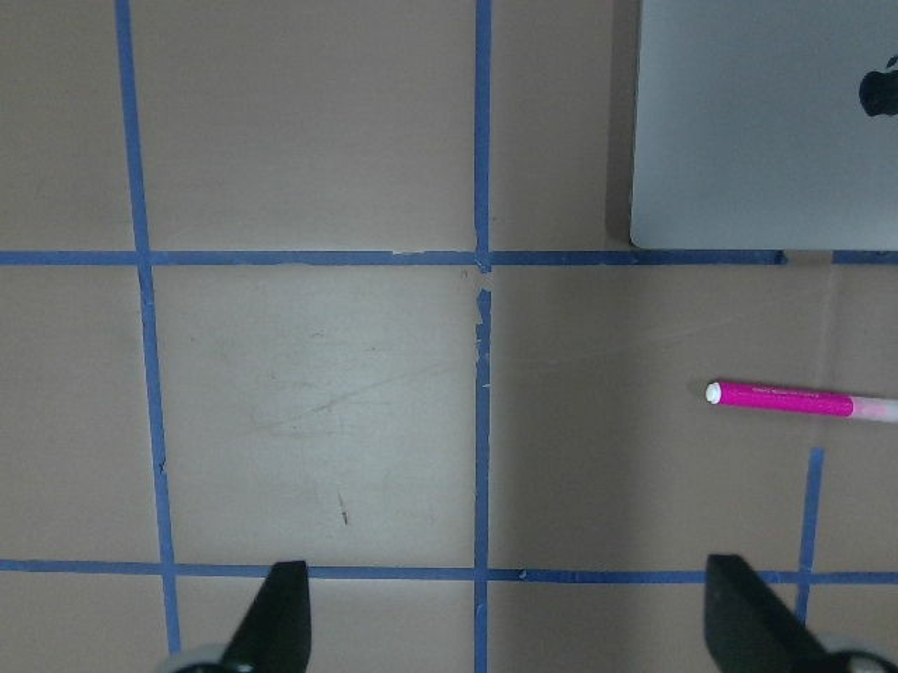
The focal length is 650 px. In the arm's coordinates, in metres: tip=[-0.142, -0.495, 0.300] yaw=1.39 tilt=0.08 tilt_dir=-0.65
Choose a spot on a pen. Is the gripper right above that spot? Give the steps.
Pen: at (800, 398)
Going straight down, the gripper lands at: (485, 343)
Offset right in the image: about 0.218 m
Offset up in the image: about -0.038 m
Image right, in the arm's axes = (cos(yaw), sin(yaw)) = (cos(1.39), sin(1.39)) = (0.180, 0.984)
Image up, in the arm's axes = (-sin(yaw), cos(yaw)) = (-0.984, 0.180)
Move = offset right * image right + offset up * image up = 0.218 * (0.180, 0.984) + (-0.038) * (-0.984, 0.180) = (0.077, 0.208) m
Target = tip + move = (-0.142, -0.495) + (0.077, 0.208) = (-0.065, -0.287) m
Distance to move = sqrt(0.077^2 + 0.208^2) = 0.222 m
Lined up (within 0.02 m)? 0.222 >= 0.02, so no
